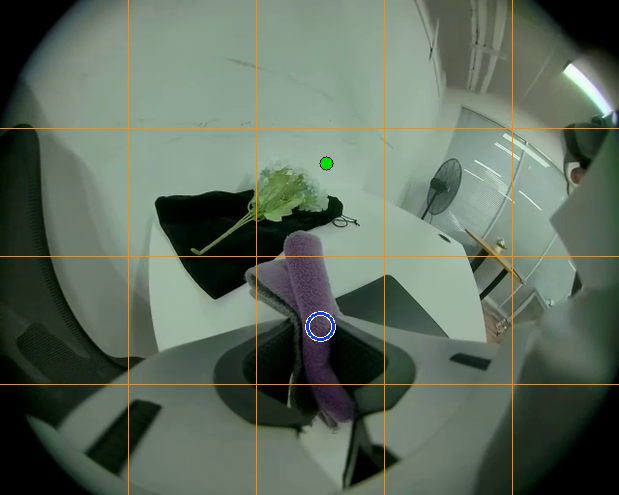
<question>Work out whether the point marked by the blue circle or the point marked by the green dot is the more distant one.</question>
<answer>The point marked by the green dot</answer>
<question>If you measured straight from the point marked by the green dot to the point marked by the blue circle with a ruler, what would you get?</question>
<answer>546 mm</answer>
